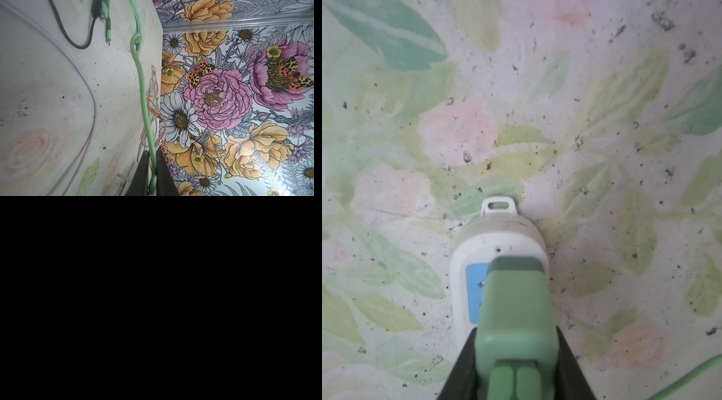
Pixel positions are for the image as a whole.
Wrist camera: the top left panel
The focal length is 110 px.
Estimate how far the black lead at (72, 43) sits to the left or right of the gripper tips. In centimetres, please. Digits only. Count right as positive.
-8.7
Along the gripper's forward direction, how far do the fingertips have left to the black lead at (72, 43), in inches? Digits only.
2.8
